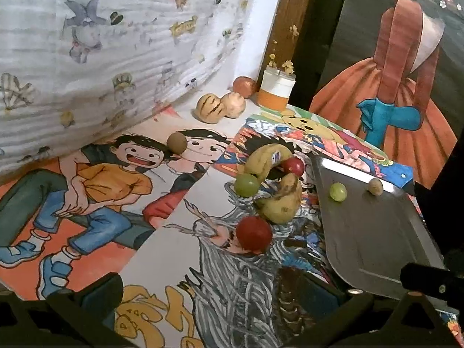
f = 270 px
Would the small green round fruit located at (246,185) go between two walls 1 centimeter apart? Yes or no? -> No
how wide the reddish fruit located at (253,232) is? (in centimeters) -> Roughly 3.2 centimeters
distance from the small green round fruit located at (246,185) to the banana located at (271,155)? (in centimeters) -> Roughly 7.5 centimeters
